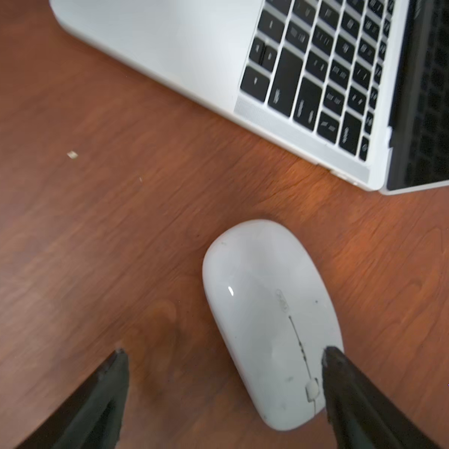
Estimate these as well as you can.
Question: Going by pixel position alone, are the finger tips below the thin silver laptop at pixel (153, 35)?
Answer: Yes.

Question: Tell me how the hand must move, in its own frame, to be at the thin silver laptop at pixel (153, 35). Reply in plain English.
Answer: The hand-frame displacement from the fingertips to the thin silver laptop at pixel (153, 35) is 0.041 m to the left, 0.110 m up and 0.094 m forward.

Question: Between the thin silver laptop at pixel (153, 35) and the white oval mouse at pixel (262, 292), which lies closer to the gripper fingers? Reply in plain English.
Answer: The hand is nearer to either the thin silver laptop at pixel (153, 35) or the white oval mouse at pixel (262, 292), and that one is the white oval mouse.

